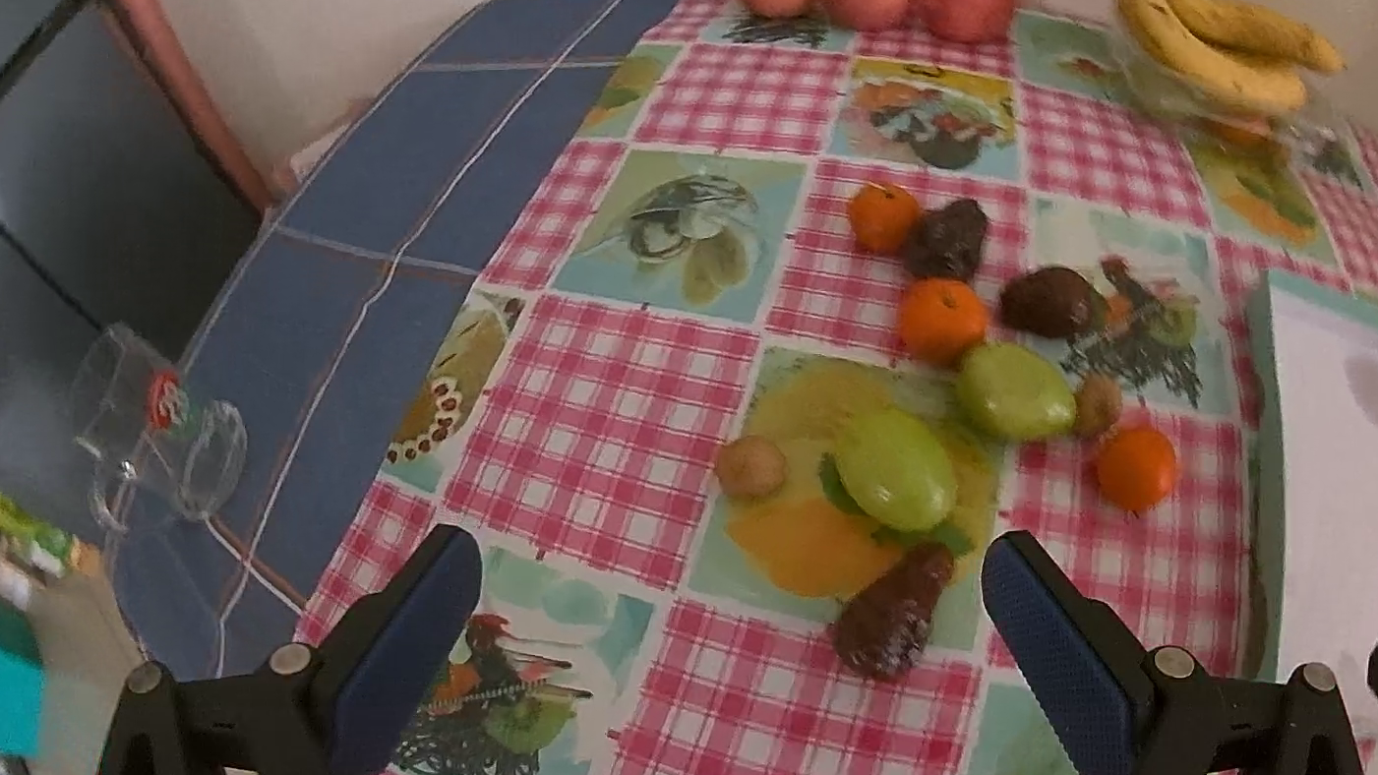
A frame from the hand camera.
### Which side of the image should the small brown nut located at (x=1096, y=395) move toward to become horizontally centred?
Left

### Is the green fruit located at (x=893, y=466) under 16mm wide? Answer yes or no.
No

